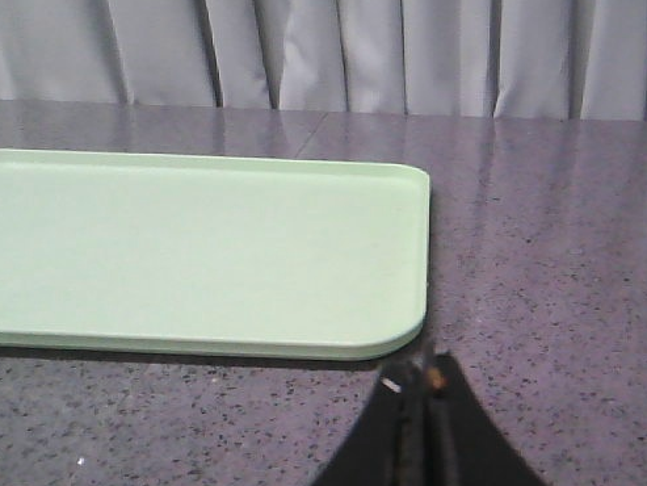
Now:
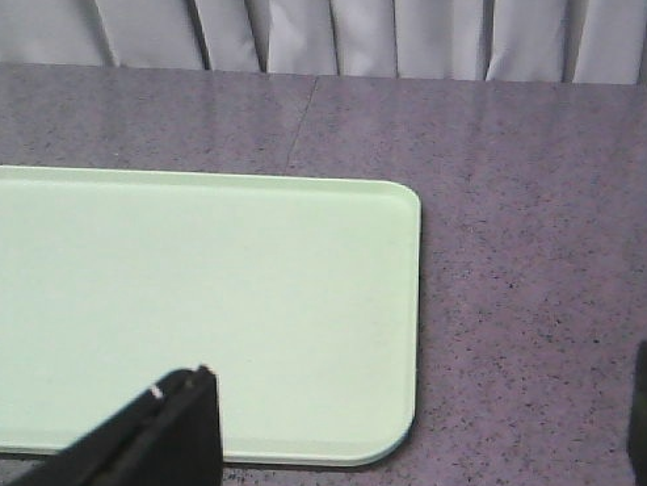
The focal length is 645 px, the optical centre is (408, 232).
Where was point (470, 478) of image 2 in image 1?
[491, 378]
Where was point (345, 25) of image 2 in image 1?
[356, 62]
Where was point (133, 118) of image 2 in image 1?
[141, 132]
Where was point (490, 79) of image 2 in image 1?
[497, 115]
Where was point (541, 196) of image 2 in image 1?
[555, 184]
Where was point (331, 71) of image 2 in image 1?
[341, 108]
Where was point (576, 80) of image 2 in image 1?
[584, 117]
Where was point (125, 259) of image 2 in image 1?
[116, 216]
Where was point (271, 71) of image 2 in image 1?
[281, 108]
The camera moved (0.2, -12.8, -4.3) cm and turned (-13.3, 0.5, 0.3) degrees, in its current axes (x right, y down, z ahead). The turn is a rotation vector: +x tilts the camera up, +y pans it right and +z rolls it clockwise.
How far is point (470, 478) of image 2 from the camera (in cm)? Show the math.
Match in image 1: (491, 378)
Lens distortion: small
Without the rotation = (491, 378) rotated by (13.3, -0.5, -0.3) degrees = (484, 225)
Parallax in y = 225 - 478 = -253 px
Pixels from centre = 225 - 232 = -7 px
Depth = (focal length * move down - pixels from centre * move ahead) / parallax = (645 * (-12.8) - (-7) * (-4.3)) / (-253) = (-8256 - 30.1) / (-253) = -8286.1 / (-253) = 32.8 cm
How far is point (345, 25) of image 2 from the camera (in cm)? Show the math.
Match in image 1: (356, 62)
Lens distortion: small
Without the rotation = (356, 62) rotated by (13.3, -0.5, -0.3) degrees = (344, -112)
Parallax in y = -112 - 25 = -137 px
Pixels from centre = -112 - 232 = -344 px
Depth = (focal length * move down - pixels from centre * move ahead) / parallax = (645 * (-12.8) - (-344) * (-4.3)) / (-137) = (-8256 - 1479.2) / (-137) = -9735.2 / (-137) = 71.1 cm
